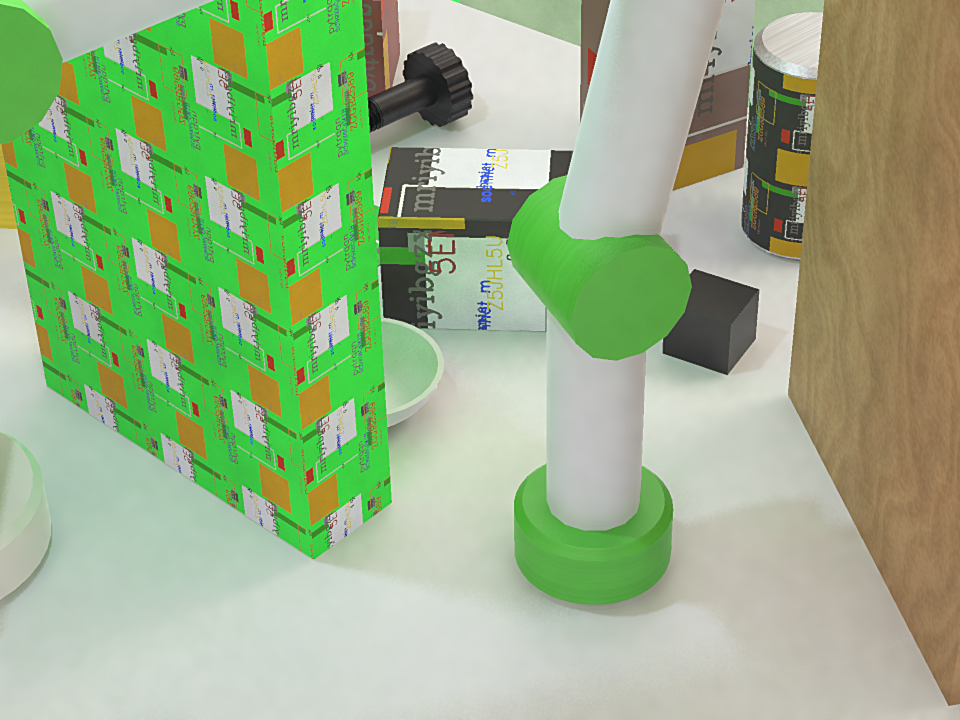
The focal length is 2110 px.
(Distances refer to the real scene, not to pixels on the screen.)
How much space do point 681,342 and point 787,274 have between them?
0.098m

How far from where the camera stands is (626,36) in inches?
31.63

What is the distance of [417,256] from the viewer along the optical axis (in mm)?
1086

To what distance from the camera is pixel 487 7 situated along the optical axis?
5.768 feet

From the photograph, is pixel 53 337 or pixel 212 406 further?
pixel 53 337

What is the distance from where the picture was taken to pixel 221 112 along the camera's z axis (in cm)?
85.2

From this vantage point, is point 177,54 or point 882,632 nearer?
point 177,54

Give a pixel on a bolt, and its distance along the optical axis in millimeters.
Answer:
(425, 90), 1249 millimeters

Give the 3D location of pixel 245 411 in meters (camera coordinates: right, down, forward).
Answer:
(-0.106, 0.023, 0.955)

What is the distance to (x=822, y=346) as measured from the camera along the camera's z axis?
3.283 ft

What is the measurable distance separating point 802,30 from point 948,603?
359mm

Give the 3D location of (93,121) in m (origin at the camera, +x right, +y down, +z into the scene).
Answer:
(-0.169, -0.105, 0.924)

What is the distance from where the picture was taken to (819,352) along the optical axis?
1.006 m

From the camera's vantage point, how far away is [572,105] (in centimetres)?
128.9

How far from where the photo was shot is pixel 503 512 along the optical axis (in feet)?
3.287

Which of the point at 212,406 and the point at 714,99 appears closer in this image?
the point at 212,406

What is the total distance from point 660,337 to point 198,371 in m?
0.225

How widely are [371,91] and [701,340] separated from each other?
12.29 inches
